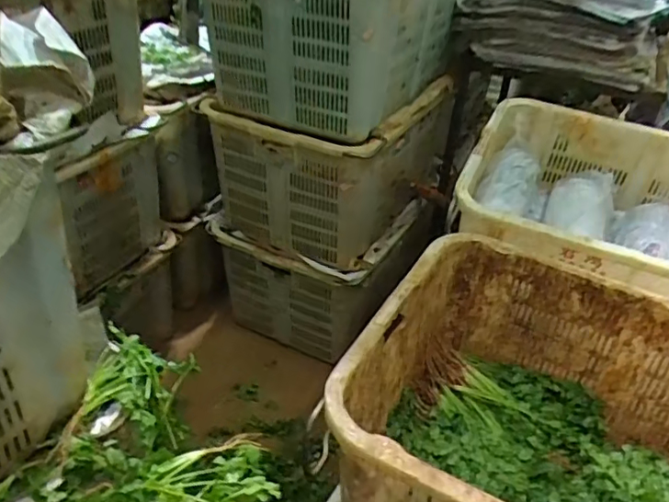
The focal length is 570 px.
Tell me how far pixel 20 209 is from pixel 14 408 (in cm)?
22.6

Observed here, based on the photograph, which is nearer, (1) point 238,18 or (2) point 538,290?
(2) point 538,290

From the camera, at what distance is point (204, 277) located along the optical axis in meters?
1.656

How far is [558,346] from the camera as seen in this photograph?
3.252 feet

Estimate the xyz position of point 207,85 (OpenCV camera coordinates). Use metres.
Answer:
(-0.322, -0.420, 1.444)

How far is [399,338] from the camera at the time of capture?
88.6 centimetres

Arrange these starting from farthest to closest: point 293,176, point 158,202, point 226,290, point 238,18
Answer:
point 226,290, point 158,202, point 293,176, point 238,18

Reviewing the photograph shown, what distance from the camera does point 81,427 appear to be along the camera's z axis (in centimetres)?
63.0

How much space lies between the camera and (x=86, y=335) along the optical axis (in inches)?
27.38

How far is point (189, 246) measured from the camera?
1.591 meters

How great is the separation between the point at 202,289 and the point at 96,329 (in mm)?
988

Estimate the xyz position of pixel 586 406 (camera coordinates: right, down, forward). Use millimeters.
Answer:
(430, 266, 974)

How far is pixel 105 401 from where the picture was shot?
65.5 cm

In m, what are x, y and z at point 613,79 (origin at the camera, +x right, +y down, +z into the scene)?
(0.705, -0.433, 1.444)

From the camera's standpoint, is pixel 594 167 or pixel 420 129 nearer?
pixel 594 167

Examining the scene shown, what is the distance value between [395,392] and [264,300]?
0.753m

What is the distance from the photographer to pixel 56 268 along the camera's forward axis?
0.570 m

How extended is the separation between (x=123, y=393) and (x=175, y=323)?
3.802 feet

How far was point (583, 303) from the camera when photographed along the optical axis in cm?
91.8

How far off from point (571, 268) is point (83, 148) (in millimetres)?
968

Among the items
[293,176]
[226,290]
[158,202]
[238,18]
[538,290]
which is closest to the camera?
[538,290]

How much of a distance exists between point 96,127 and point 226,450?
2.917 ft

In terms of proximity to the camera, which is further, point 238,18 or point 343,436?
point 238,18
